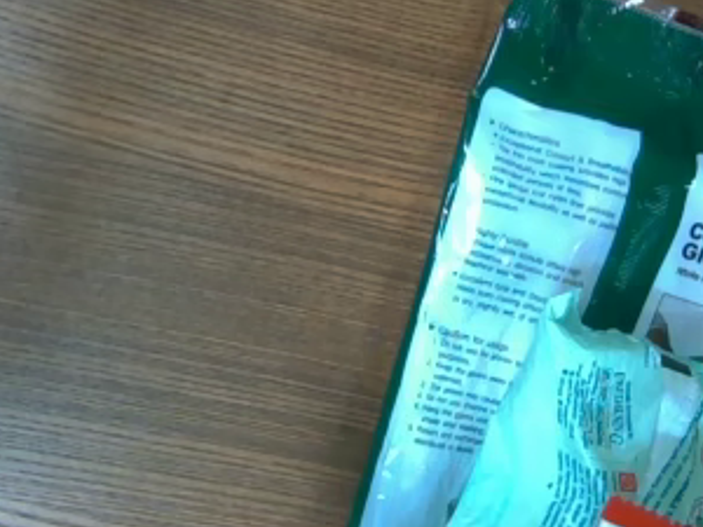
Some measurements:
Prompt: Range to the spot at pixel column 73, row 76? [cm]
Response: Roughly 24 centimetres

Prompt: Find out if the spot at pixel column 80, row 415 is farther than 50 centimetres from the camera
Reply YES or NO.
Response: NO

Prompt: What's the distance to the spot at pixel column 287, row 460 from the camera position? [cm]
Response: Roughly 25 centimetres

Prompt: In this picture, how far from the camera is the spot at pixel column 83, row 486? [cm]
Response: Roughly 25 centimetres

